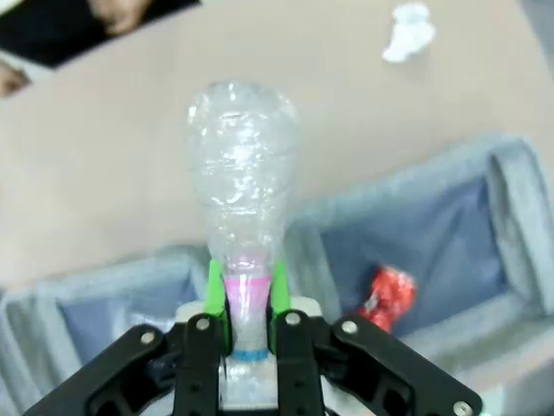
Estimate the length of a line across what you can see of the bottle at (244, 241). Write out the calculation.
Physical size: about 9.8 cm
Opposite edges: (244, 82), (244, 360)
Size in the image = 360 - 82 = 278 px
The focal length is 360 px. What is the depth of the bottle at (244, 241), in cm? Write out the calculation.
Distance = focal length * physical size / size in the image = 360 * 9.8 / 278 = 12.7 cm
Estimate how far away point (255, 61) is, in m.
0.399
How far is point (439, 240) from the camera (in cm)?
35.5
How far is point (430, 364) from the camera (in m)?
0.081
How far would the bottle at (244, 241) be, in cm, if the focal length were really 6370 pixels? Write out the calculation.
Distance = focal length * physical size / size in the image = 6370 * 9.8 / 278 = 224.6 cm
